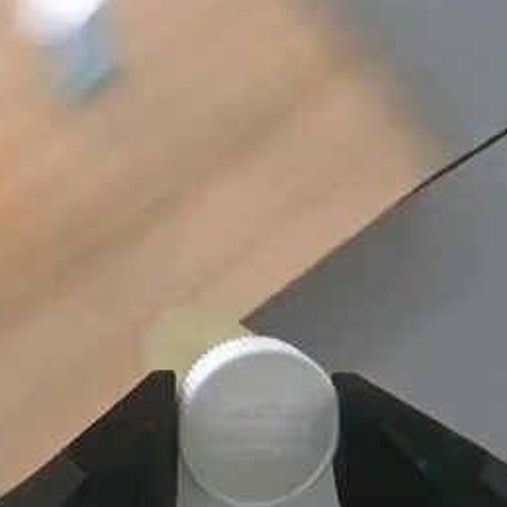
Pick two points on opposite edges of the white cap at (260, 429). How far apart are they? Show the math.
Real size ≈ 2.5 cm
Endpoints: (260, 337), (260, 506)
Size in pixels = 506 − 337 = 169 px
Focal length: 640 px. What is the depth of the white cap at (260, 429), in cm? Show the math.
Depth = focal length × real size ÷ size in pixels = 640 × 2.5 ÷ 169 = 9.5 cm
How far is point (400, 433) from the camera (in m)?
0.080
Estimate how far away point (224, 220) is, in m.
0.272
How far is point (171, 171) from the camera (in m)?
0.273
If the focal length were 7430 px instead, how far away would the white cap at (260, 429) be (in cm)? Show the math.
Depth = focal length × real size ÷ size in pixels = 7430 × 2.5 ÷ 169 = 109.9 cm
